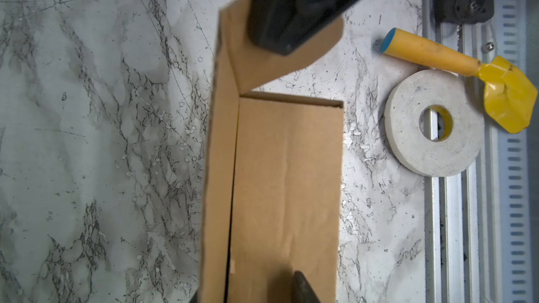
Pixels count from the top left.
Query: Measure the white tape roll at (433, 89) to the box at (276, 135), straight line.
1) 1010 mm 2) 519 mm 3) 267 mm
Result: 3) 267 mm
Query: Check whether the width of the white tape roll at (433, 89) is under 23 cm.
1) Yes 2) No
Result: 1) Yes
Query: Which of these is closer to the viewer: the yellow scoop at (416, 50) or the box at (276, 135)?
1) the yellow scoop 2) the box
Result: 2) the box
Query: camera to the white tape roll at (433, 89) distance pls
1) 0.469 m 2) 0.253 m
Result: 2) 0.253 m
